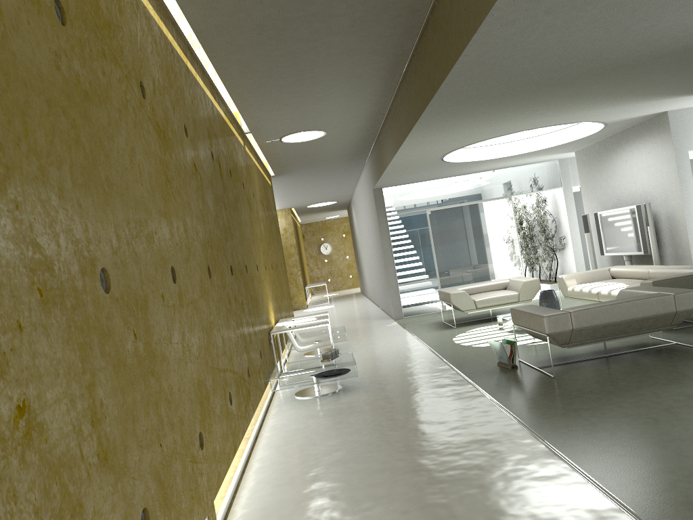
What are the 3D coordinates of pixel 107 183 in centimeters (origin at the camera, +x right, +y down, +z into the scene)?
(-96, -31, 241)

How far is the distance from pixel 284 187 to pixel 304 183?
1.56ft

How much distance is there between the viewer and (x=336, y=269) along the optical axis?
2735 cm

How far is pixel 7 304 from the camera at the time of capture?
151 centimetres

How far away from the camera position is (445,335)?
9.04 m

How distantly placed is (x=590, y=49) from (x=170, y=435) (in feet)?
13.7

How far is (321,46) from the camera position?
5384 mm

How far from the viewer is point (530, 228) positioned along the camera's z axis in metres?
13.8

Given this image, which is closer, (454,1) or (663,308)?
(454,1)

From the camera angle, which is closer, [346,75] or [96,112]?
[96,112]

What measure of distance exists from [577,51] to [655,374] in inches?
108

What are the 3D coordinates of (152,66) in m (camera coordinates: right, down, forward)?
(-1.14, -1.14, 3.52)

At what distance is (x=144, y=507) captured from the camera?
2.22 m

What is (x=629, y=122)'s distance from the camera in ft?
29.3

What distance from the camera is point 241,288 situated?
18.4 ft

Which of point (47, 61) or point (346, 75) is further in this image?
point (346, 75)

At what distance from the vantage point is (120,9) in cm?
302

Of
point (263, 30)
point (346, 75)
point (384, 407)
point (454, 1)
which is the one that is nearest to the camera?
point (454, 1)

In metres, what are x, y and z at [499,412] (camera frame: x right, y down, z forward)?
(1.20, 1.20, 4.70)

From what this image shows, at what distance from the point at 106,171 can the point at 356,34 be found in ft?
11.2

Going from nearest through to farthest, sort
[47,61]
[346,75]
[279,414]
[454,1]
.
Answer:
[47,61] → [454,1] → [279,414] → [346,75]

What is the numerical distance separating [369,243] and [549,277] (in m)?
4.49

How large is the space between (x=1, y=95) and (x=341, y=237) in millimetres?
25726
